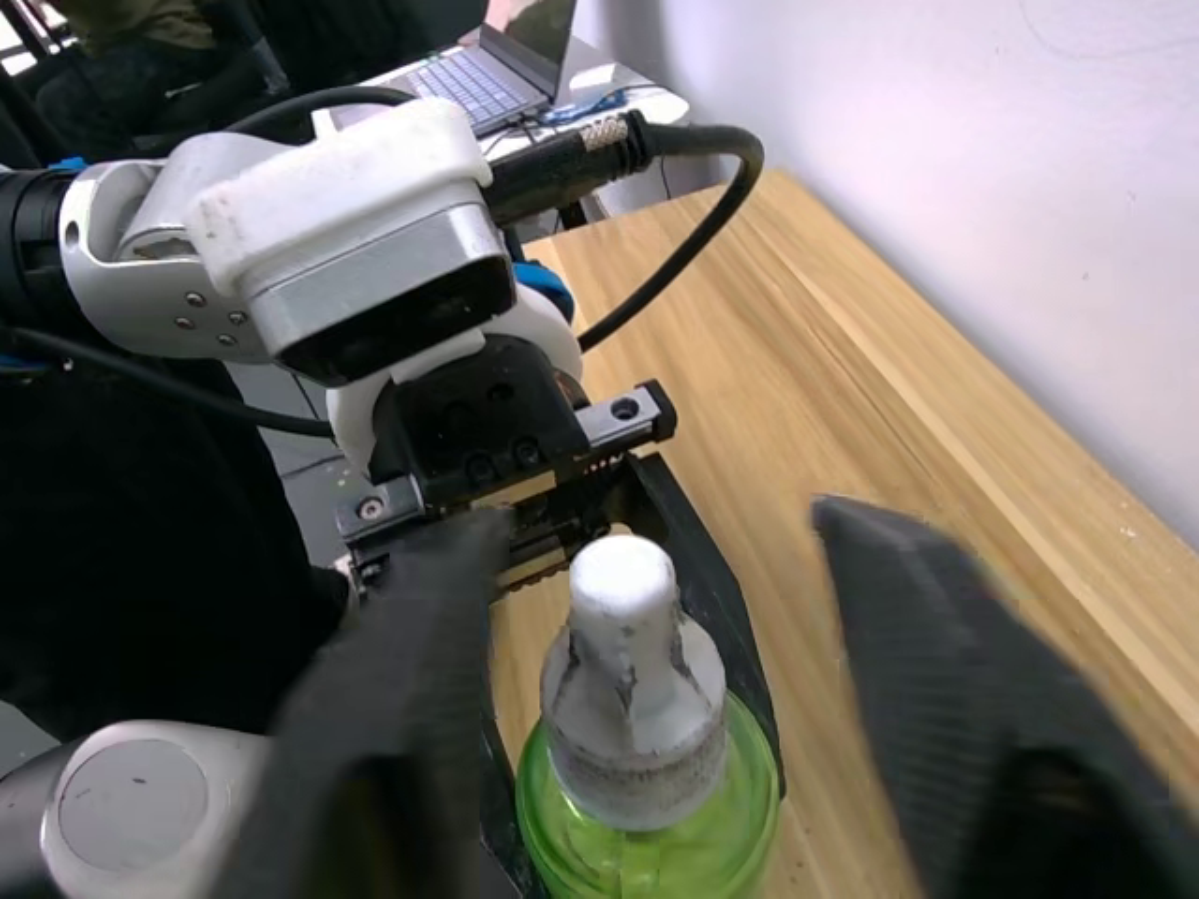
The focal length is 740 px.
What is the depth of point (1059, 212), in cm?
32.6
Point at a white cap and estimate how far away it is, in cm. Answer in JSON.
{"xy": [634, 673], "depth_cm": 9.3}
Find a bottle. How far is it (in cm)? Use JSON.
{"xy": [647, 778], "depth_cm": 9.8}
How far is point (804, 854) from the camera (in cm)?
23.9
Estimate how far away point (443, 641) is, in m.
0.07
